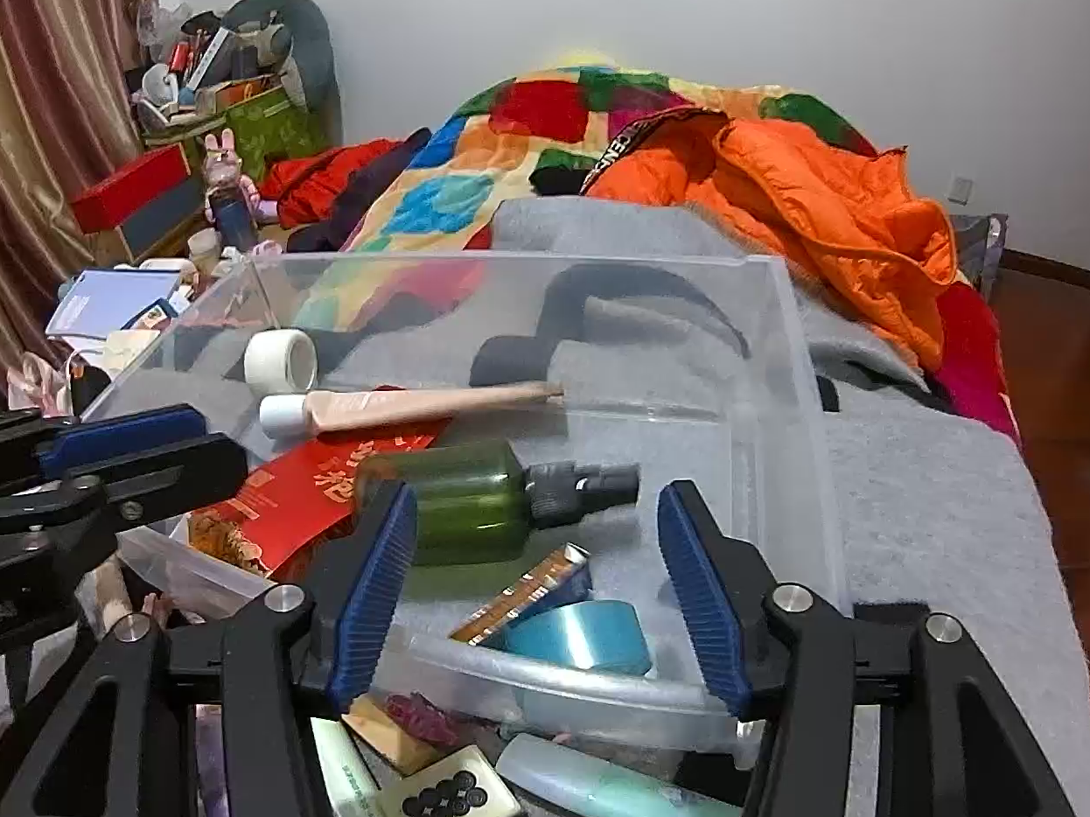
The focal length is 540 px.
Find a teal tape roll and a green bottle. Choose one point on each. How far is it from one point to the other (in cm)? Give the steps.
Teal tape roll: at (589, 634), depth ≈ 12.5 cm
Green bottle: at (482, 504), depth ≈ 16.7 cm
Difference across the image ≈ 3.9 cm
Depth difference = 16.7 - 12.5 = 4.2 cm
Distance = sqrt(difference across the image^2 + depth difference^2) = sqrt(3.9^2 + 4.2^2) = 5.7 cm
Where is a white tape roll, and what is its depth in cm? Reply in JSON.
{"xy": [278, 366], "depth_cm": 24.4}
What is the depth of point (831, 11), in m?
1.162
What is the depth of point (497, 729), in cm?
13.8
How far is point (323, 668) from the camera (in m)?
0.064
